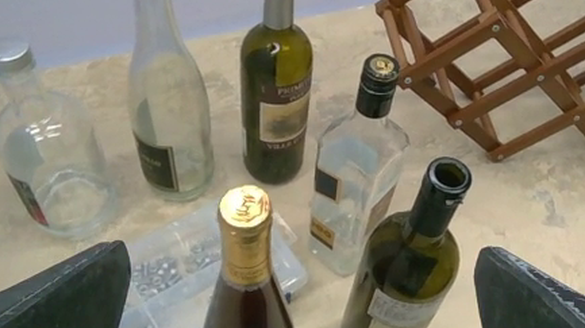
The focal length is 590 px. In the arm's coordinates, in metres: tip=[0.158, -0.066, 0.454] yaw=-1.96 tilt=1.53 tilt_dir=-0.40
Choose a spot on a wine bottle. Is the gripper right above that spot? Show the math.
Wine bottle: pixel (277, 53)
Spot straight below the gripper: below the image
Error right in the image ≈ -0.021 m
Error up in the image ≈ 0.359 m
Image right, in the arm's axes = (cos(yaw), sin(yaw)) = (cos(-1.96), sin(-1.96)) = (-0.379, -0.925)
Image up, in the arm's axes = (-sin(yaw), cos(yaw)) = (0.925, -0.379)
Move = error right × image right + error up × image up = -0.021 × (-0.379, -0.925) + 0.359 × (0.925, -0.379) = (0.340, -0.117) m
New position = tip + move = (0.158, -0.066) + (0.340, -0.117) = (0.498, -0.183) m
Length of the move = √(0.340² + (-0.117)²) = 0.360 m
Lined up (within 0.02 m)? 0.360 ≥ 0.02, so no
